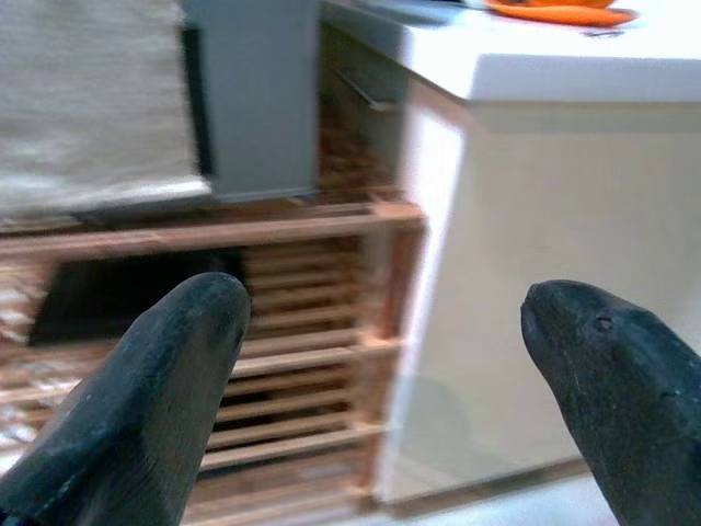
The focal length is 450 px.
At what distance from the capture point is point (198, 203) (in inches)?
16.15

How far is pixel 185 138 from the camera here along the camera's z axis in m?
0.380

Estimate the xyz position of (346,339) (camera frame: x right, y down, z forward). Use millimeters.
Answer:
(-5, 113, 590)

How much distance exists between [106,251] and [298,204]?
0.610 feet

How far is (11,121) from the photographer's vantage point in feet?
1.118

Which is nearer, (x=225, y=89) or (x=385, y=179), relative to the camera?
(x=225, y=89)

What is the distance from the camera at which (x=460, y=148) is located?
15.50 inches

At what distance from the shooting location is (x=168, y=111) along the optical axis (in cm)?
36.4

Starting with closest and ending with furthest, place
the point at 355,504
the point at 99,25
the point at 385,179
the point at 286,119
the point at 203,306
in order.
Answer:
the point at 203,306 → the point at 99,25 → the point at 286,119 → the point at 385,179 → the point at 355,504

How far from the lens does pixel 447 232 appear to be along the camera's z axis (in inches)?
17.49

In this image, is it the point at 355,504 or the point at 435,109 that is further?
the point at 355,504

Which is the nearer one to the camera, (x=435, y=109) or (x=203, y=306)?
(x=203, y=306)

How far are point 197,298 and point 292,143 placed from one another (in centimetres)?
35.1

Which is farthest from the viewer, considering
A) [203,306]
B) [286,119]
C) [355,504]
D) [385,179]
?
[355,504]

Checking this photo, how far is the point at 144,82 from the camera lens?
0.348m

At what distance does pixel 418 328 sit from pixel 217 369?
1.501 feet

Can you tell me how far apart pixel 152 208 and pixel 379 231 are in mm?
221

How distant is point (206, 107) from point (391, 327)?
34.2 cm

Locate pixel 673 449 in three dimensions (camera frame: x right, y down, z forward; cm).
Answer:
(4.5, 2.7, 6.0)

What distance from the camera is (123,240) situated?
39.9cm

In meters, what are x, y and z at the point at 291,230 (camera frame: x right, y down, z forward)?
(-0.057, -0.024, 0.430)

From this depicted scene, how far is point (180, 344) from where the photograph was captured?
0.225 ft

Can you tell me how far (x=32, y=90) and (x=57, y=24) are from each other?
5.5cm
